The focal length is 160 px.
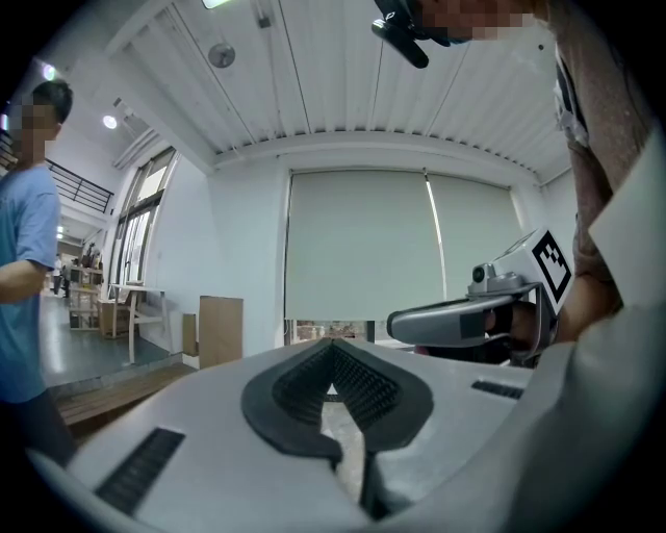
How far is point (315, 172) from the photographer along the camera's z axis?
1.891 m

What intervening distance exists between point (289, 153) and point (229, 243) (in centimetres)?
133.7

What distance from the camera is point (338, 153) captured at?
5.606 ft

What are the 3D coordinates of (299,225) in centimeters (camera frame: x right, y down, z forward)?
(-39.4, -46.9, 179.8)

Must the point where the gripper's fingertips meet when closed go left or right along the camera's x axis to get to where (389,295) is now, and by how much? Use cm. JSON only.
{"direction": "right", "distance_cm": 60.4}

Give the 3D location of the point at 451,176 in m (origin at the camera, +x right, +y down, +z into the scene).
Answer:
(1.714, -1.285, 1.774)

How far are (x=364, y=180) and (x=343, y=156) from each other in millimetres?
397

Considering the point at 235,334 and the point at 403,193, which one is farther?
the point at 403,193

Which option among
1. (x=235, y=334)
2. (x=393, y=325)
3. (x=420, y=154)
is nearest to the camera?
(x=393, y=325)

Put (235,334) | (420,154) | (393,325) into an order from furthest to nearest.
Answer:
(420,154) → (235,334) → (393,325)

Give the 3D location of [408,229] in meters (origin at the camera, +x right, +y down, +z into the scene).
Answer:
(0.885, -0.415, 1.706)

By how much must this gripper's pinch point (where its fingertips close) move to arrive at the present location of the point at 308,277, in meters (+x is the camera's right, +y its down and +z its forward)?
(-0.271, 0.082, 1.586)

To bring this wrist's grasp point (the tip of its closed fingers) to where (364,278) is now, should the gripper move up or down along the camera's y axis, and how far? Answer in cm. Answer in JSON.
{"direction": "down", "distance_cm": 9.1}

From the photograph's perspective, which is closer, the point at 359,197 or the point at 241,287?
the point at 241,287

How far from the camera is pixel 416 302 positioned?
1.580 metres

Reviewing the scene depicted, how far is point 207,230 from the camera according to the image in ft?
5.436

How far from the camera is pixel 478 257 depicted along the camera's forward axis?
62.80 inches

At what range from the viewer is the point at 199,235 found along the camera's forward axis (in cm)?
165.7

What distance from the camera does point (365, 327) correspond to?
1632mm

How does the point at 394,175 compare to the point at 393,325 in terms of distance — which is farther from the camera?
the point at 394,175

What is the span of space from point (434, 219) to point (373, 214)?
79.1cm

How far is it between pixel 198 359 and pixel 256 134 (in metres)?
2.859

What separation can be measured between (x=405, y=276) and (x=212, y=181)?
2.846 metres

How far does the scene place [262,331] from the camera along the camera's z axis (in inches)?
55.89

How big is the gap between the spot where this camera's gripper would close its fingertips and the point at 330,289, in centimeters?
156.5

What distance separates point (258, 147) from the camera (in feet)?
5.450

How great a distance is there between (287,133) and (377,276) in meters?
2.069
